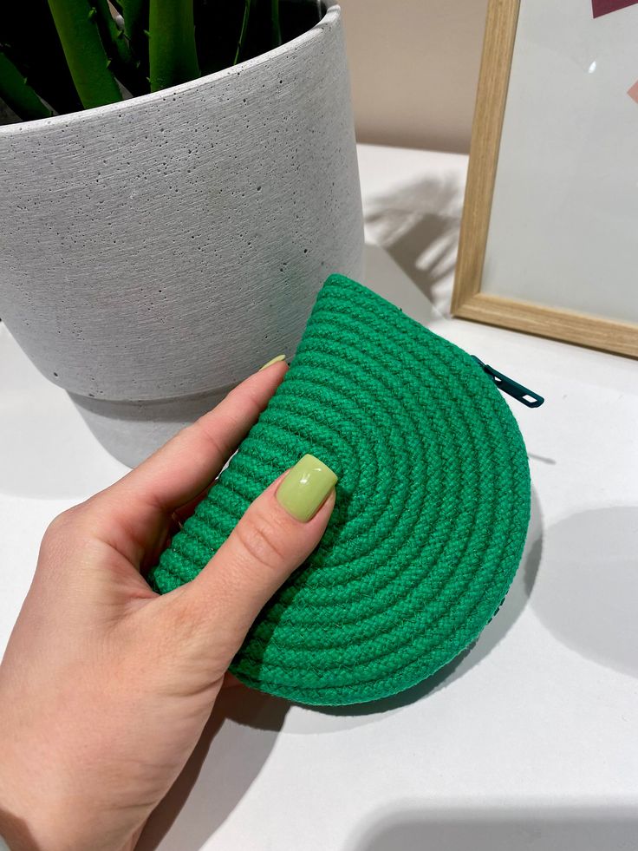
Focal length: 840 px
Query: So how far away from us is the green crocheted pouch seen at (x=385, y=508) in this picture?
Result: I'd estimate 24.5 centimetres.
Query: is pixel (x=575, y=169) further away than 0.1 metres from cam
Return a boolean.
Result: true
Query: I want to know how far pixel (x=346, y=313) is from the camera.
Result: About 26.3 centimetres.
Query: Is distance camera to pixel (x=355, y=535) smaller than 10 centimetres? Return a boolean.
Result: false
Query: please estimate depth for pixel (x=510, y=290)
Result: Maybe 36.4 centimetres.
